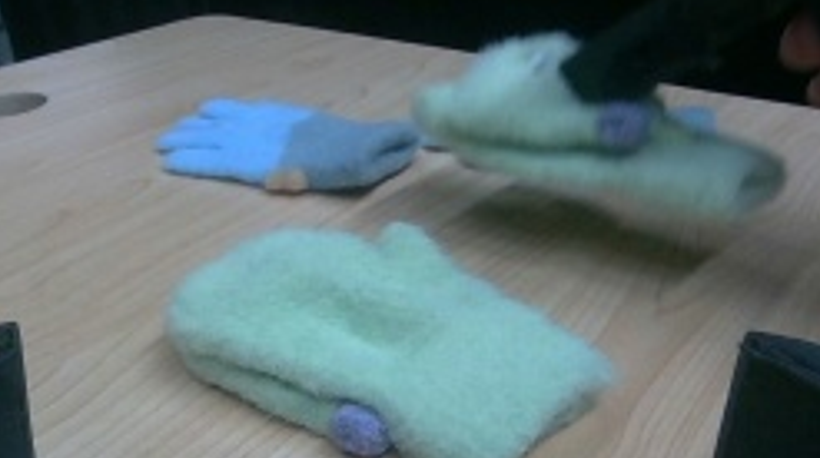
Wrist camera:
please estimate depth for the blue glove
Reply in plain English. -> Seen from the camera, the blue glove lies at a depth of 0.332 m.
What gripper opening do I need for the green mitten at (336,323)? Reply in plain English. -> Width-wise, the green mitten at (336,323) comes in at 0.105 m.
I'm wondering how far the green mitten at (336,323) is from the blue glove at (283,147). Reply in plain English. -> The actual distance between the blue glove at (283,147) and the green mitten at (336,323) is close to 0.157 m.
